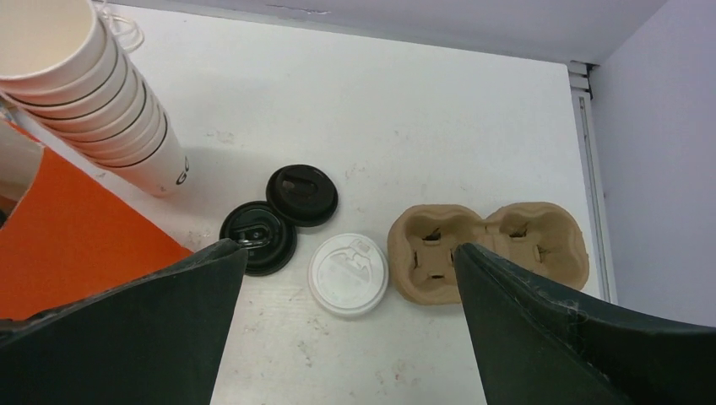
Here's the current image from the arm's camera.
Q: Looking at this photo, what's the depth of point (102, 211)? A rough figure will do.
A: 10 inches.
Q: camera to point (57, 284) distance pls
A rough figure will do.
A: 9 inches.
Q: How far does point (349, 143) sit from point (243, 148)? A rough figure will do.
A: 6 inches.
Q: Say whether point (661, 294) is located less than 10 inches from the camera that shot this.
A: Nope.
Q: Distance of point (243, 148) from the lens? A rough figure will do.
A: 19 inches.
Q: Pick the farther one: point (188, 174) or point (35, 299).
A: Point (188, 174).
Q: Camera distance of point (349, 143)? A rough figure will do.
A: 20 inches.
